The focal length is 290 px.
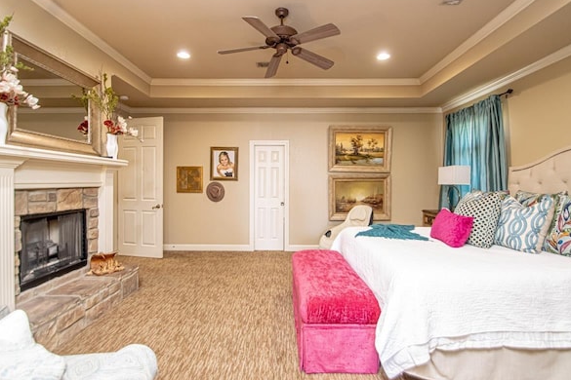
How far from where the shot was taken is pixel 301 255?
2.98m

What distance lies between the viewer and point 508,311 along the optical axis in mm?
1753

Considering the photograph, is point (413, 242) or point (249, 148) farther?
point (249, 148)

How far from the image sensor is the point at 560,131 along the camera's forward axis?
9.83 feet

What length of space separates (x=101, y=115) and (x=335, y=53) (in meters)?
2.81

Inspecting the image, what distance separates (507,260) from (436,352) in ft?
2.59

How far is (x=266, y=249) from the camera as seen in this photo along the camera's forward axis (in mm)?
5289

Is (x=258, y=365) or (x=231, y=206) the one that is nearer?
(x=258, y=365)

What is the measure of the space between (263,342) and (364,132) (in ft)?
12.9

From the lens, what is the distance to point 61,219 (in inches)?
113

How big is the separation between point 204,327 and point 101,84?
2.83 m

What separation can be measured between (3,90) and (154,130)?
8.72ft

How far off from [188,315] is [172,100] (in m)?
3.38

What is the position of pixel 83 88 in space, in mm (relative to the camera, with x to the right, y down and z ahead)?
(-2098, -1060, 2981)

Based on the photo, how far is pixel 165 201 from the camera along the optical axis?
5259 mm

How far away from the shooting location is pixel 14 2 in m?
2.24

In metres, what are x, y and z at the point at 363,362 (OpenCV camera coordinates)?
(0.51, 1.13, 1.96)

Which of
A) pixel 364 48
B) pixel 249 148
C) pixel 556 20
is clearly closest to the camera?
pixel 556 20

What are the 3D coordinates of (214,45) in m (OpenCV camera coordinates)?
(-0.83, -1.68, 3.34)

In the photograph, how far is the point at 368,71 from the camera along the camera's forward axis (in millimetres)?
4171

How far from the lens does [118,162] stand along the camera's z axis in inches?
130

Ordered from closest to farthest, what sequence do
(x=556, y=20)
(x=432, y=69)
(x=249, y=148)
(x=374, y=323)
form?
(x=374, y=323)
(x=556, y=20)
(x=432, y=69)
(x=249, y=148)

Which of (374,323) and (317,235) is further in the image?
(317,235)
